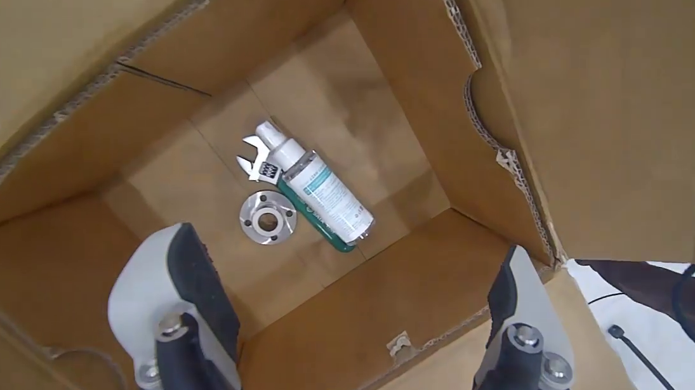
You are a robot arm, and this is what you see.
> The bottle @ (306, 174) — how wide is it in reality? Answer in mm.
Approx. 36 mm
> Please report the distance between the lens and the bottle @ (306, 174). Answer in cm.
Approx. 26.4 cm
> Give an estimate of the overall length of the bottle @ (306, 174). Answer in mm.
Approx. 138 mm
